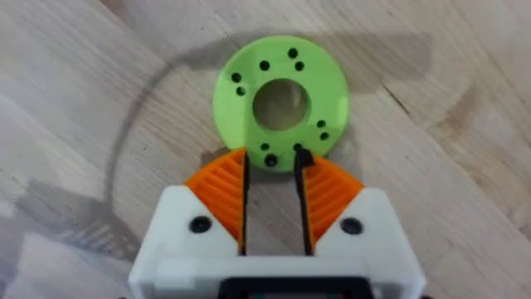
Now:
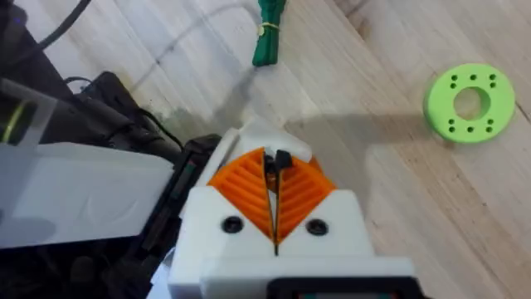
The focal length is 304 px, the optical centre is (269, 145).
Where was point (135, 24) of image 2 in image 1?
out of view
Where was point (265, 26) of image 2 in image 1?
out of view
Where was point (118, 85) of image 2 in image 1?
out of view
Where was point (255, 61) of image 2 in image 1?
out of view
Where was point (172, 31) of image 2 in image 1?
out of view
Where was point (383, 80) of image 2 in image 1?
[172, 83]
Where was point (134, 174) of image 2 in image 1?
out of view
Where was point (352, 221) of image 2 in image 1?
on the gripper
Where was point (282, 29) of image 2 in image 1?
out of view
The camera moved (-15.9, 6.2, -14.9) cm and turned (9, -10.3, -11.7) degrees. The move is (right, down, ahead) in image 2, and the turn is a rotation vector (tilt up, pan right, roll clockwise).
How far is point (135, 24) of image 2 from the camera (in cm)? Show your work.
In image 1: out of view, so can't triangulate
Depth by eye ≈ 41.4 cm
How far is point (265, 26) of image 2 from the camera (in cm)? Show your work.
In image 1: out of view, so can't triangulate
Depth by eye ≈ 36.2 cm
